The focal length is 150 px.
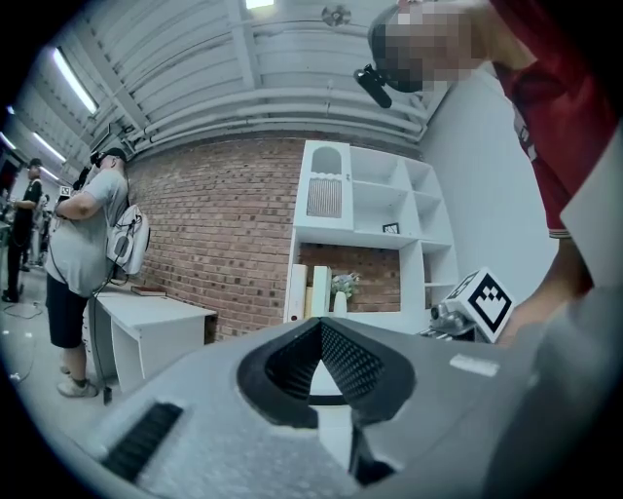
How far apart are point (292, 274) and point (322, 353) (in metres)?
0.564

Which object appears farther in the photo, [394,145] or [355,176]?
[394,145]

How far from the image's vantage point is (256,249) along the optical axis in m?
0.951

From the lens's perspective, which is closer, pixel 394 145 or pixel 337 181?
pixel 337 181

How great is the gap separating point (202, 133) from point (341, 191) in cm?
178.7

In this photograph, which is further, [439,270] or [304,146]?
[304,146]

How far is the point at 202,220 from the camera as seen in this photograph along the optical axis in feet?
3.228

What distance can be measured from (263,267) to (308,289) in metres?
0.407

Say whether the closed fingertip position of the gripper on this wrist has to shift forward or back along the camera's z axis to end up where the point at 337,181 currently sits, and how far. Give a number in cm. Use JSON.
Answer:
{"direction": "forward", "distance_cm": 66.3}

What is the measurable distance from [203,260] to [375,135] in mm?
1963

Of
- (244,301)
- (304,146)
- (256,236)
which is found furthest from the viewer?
(304,146)

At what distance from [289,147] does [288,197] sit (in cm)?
56.2

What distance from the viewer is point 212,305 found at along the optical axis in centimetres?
83.9

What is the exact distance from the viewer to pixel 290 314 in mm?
612

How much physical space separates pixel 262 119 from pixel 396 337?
174.7 centimetres

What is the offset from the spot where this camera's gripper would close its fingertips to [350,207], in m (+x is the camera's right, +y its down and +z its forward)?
(0.186, -0.271, 0.625)

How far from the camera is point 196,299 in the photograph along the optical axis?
2.749 ft

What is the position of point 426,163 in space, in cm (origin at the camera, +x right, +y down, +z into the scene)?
(118.4, -89.8, 118.6)

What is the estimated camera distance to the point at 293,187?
1076 millimetres

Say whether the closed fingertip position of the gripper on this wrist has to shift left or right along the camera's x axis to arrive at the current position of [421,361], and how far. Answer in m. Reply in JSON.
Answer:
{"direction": "right", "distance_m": 0.038}

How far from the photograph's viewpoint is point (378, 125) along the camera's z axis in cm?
118.5

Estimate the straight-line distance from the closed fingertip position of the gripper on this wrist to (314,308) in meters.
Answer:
0.551

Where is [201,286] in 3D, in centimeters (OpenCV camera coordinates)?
(-78.4, 25.9, 86.5)

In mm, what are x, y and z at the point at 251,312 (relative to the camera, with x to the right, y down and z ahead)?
(-392, 402, 849)

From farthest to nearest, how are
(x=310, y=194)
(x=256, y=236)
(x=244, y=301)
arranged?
(x=256, y=236) > (x=244, y=301) > (x=310, y=194)

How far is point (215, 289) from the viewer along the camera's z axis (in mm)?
867

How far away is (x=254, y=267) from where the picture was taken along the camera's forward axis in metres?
0.920
